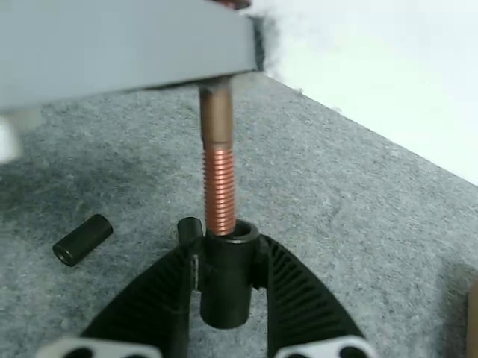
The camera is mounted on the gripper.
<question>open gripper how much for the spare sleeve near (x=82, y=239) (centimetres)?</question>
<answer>1.7 centimetres.</answer>
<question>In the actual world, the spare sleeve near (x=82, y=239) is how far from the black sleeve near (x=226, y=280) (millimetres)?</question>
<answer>140 millimetres.</answer>
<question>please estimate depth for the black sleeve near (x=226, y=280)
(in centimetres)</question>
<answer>11.7 centimetres.</answer>
